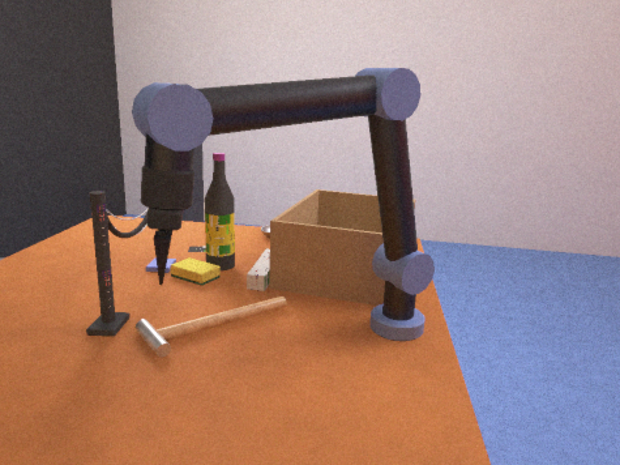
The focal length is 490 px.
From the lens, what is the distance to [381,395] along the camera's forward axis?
2.588 ft

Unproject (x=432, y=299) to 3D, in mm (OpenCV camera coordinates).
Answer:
(292, 160, 1160)

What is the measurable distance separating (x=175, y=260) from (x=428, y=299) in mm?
663

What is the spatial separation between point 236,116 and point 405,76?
296 mm

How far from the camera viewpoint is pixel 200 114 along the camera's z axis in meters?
0.631

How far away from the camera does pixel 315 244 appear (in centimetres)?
111.8

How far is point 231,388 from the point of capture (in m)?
0.790

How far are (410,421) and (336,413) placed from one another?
11.2cm

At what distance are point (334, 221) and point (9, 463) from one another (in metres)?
1.047

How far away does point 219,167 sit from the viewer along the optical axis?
48.30 inches

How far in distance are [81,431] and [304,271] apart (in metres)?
0.586

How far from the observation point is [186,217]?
109.63 inches

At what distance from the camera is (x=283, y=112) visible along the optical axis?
71.1 cm

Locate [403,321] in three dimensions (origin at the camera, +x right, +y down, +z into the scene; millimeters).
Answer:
(186, 177, 965)

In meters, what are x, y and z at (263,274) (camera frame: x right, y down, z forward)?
(-0.112, 0.101, 1.163)

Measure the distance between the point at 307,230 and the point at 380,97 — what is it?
411mm

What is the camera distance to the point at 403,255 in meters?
0.924

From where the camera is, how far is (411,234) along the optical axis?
0.915m
